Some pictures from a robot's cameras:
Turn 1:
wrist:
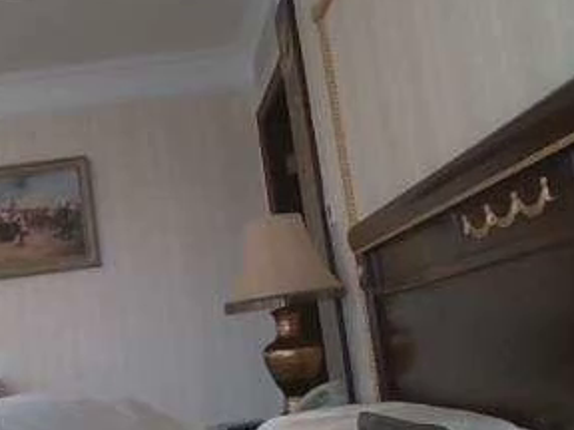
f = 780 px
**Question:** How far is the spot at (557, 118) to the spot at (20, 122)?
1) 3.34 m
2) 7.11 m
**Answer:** 1) 3.34 m

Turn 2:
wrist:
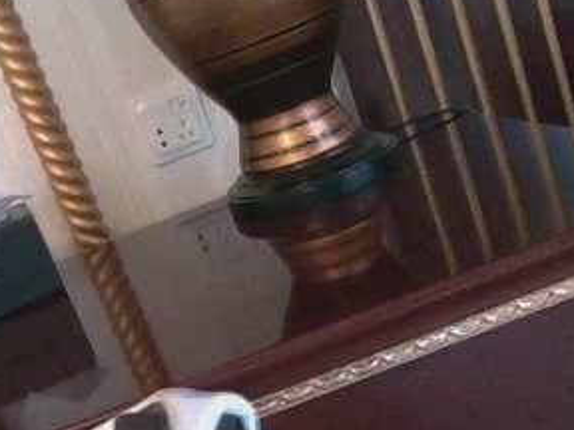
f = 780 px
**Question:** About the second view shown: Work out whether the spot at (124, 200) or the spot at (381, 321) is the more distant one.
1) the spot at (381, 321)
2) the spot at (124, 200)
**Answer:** 2) the spot at (124, 200)

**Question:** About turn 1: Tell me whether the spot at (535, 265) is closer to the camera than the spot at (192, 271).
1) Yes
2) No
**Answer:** 1) Yes

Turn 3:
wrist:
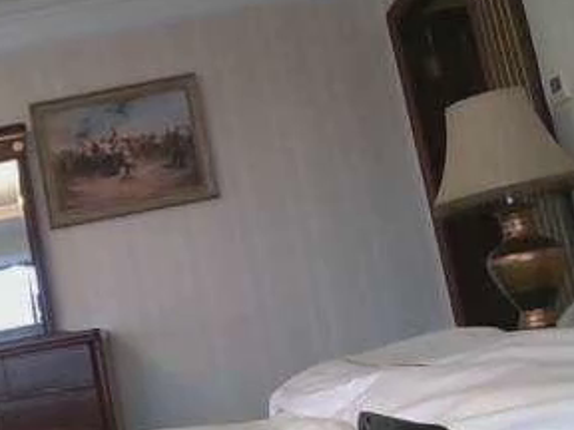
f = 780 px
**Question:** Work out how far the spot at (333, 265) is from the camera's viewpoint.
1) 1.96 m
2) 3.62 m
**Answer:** 2) 3.62 m

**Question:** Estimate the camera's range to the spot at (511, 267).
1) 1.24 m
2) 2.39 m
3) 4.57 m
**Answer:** 2) 2.39 m

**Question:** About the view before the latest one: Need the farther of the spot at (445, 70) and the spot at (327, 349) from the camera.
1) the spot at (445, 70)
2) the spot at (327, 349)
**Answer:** 1) the spot at (445, 70)

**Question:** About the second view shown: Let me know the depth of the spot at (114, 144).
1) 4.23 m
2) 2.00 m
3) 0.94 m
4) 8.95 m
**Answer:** 3) 0.94 m

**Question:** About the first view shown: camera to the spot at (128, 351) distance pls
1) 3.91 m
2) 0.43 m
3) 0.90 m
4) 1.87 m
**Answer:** 1) 3.91 m

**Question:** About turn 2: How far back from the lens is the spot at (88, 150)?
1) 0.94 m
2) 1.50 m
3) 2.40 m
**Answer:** 1) 0.94 m

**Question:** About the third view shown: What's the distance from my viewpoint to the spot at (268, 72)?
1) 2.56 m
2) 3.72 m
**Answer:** 2) 3.72 m

